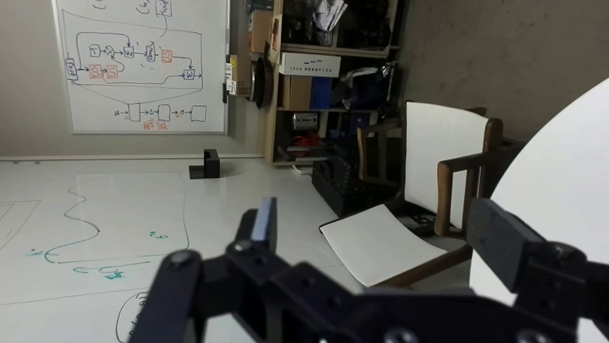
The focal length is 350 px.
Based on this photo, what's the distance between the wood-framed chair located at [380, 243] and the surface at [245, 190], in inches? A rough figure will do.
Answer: Around 37in
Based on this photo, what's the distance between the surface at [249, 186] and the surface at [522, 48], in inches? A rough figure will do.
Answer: Around 61in
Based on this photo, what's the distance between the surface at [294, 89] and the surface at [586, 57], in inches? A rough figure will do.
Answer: Around 59in
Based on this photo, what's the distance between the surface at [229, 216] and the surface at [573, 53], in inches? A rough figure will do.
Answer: Around 64in
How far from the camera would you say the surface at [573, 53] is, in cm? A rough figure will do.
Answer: Around 137cm
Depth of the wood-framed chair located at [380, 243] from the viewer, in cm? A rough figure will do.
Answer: Around 137cm
